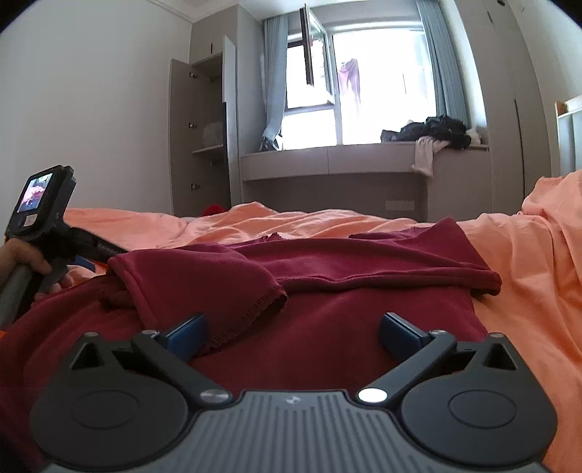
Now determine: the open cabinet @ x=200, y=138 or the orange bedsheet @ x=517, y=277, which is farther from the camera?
open cabinet
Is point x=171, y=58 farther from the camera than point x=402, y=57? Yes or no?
No.
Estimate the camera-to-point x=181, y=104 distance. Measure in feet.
6.4
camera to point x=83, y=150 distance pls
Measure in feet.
4.0
